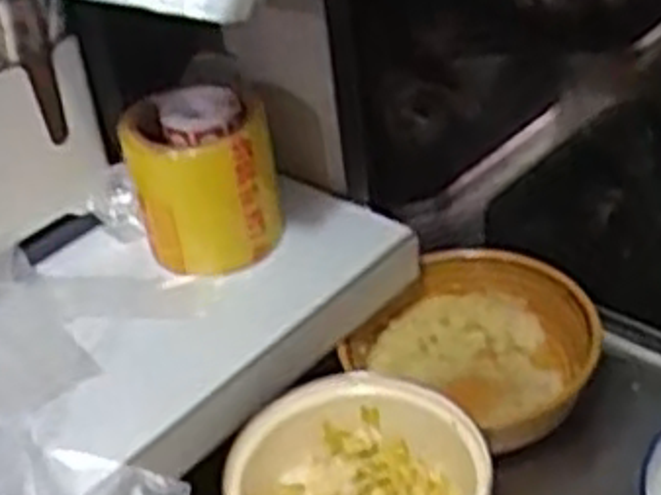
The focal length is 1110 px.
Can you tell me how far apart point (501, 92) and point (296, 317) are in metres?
0.42

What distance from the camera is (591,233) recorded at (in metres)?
0.89

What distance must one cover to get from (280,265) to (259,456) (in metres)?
0.14

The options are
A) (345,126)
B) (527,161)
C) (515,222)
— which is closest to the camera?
(345,126)

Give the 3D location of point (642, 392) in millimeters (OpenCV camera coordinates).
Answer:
(222, 103, 780)

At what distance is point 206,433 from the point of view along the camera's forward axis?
0.67 metres

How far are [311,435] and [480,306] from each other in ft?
0.60

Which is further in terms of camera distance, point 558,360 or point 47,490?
point 558,360

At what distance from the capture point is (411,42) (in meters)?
1.05

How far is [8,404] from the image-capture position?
0.67 m

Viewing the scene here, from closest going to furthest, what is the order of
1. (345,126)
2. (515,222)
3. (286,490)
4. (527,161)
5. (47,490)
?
(47,490) < (286,490) < (345,126) < (515,222) < (527,161)

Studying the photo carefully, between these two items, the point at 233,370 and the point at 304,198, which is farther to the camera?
the point at 304,198

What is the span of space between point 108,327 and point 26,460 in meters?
0.13

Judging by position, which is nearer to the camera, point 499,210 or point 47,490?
point 47,490

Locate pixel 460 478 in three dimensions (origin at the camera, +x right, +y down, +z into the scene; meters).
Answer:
(0.079, 0.141, 0.668)

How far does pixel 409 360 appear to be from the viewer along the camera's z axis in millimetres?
799

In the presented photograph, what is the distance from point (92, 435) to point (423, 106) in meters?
0.53

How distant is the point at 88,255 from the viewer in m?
0.80

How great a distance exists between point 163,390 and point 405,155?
1.531 ft

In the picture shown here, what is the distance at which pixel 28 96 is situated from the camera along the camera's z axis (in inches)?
28.88

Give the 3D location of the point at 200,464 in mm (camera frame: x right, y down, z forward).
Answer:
(-80, 134, 677)

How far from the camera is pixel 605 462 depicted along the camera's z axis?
2.388 feet

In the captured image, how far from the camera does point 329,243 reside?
77.7 centimetres
